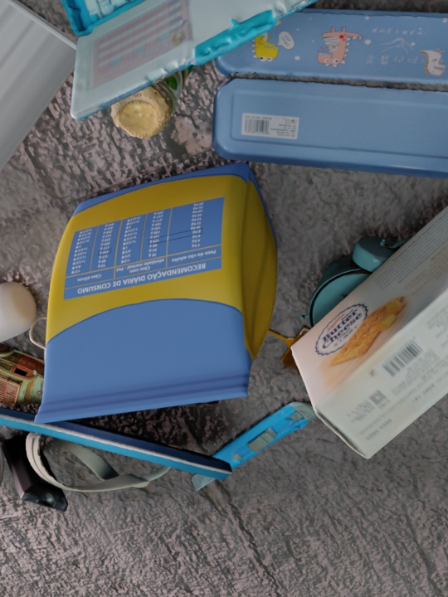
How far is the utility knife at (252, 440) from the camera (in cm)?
75.7
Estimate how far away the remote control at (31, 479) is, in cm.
75.9
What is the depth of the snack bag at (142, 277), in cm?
56.7
